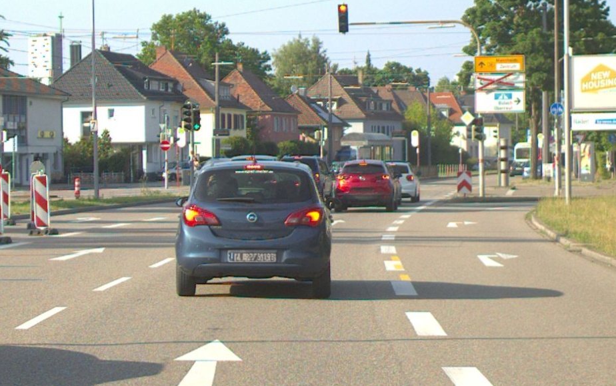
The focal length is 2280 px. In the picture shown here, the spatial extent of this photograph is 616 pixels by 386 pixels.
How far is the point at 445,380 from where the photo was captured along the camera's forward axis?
15.9 metres

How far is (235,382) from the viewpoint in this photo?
15398mm

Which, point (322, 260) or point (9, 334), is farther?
point (322, 260)

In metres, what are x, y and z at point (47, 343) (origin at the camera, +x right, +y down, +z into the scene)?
(-2.10, 1.21, 18.40)

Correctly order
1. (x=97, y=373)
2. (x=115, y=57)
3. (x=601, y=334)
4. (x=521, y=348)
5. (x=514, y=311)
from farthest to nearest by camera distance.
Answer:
(x=115, y=57) > (x=514, y=311) > (x=601, y=334) > (x=521, y=348) > (x=97, y=373)

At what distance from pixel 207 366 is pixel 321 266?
7.38m

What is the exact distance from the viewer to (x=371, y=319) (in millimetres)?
21648

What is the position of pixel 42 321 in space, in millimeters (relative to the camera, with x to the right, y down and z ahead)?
(-2422, 1161, 20768)

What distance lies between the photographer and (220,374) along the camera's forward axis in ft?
52.0

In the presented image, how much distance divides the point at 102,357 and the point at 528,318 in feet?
19.3

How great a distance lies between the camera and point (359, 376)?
16.0 m

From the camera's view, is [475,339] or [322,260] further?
[322,260]

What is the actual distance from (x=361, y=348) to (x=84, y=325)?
119 inches

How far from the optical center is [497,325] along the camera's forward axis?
2088 centimetres

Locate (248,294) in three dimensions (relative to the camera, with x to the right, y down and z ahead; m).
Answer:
(-0.66, 1.11, 25.26)

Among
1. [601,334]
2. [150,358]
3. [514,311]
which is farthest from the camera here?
[514,311]

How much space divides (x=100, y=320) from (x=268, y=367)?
16.2 ft

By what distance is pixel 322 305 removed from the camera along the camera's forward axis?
2356 centimetres

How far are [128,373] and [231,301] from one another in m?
8.05

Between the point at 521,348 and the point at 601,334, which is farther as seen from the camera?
the point at 601,334

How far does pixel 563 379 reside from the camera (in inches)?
626

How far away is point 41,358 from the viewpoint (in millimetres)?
17129

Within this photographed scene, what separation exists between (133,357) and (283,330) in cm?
295
